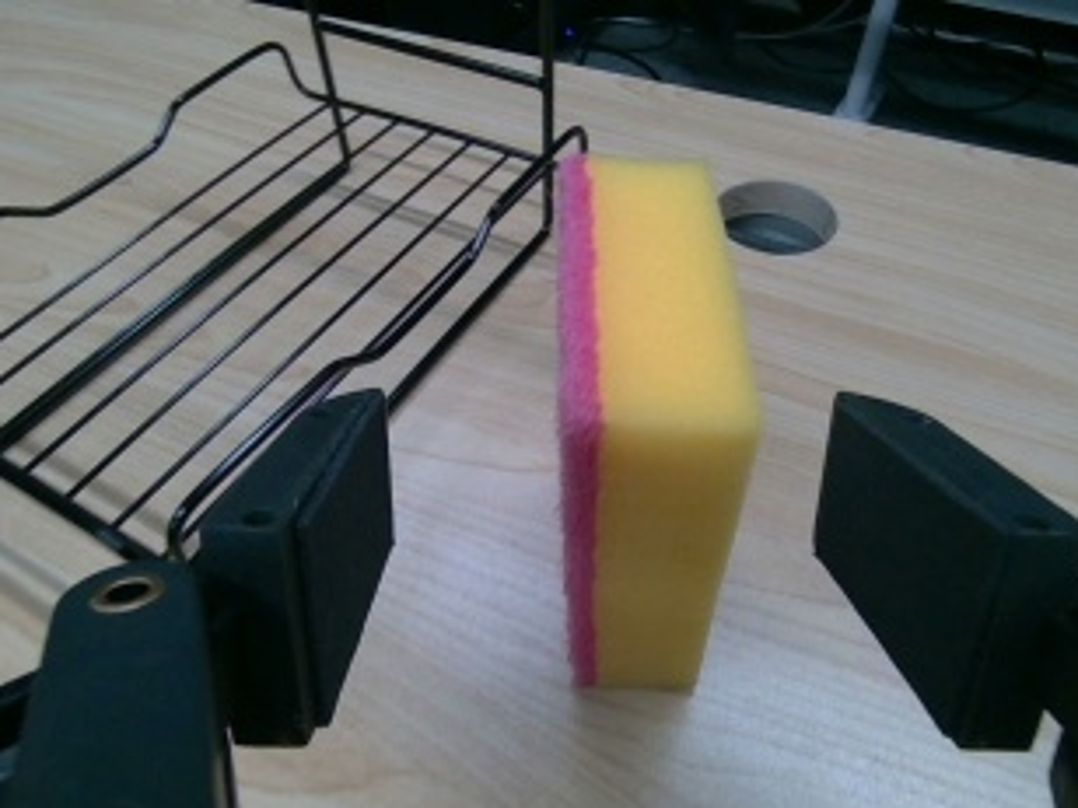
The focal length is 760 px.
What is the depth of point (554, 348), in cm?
27.1
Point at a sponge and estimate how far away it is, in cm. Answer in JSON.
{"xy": [656, 393], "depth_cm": 11.3}
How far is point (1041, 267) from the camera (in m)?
0.288
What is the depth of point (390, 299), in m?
0.292
